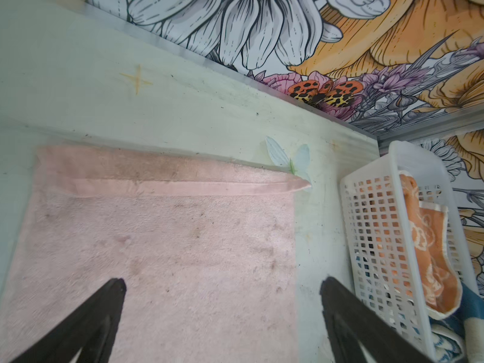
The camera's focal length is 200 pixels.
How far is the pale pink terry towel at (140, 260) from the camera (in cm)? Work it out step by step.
Physical span ≈ 30.4 cm
Edges: (14, 252), (294, 271)
Apparent span = √((294 - 14)² + (271 - 252)²) = 281 px
Distance from the camera = focal length · physical span / apparent span = 200 · 30.4 / 281 = 21.6 cm
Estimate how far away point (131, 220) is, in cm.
19.9
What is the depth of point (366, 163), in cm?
47.2
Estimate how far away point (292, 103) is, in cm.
39.4
